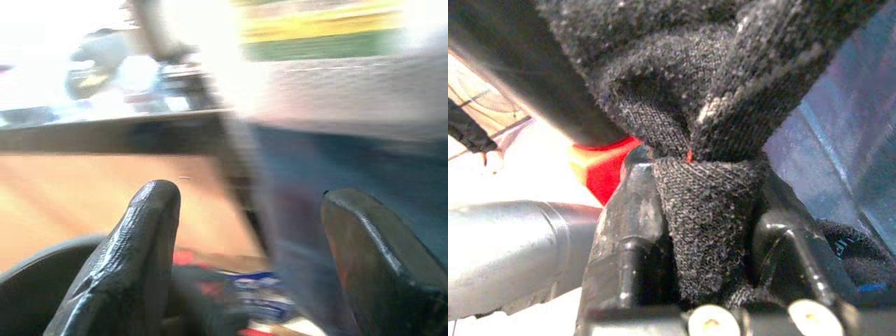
farther from camera (the dark knitted garment at (707,92) vs the spot at (565,281)):
spot at (565,281)
sensor-to-spot at (566,259) distance (m):
0.262
nearer the camera, the spot at (513,208) or the spot at (606,235):
spot at (606,235)
sensor-to-spot at (860,157) distance (m):
0.200
depth to the spot at (857,112) (m):
0.186
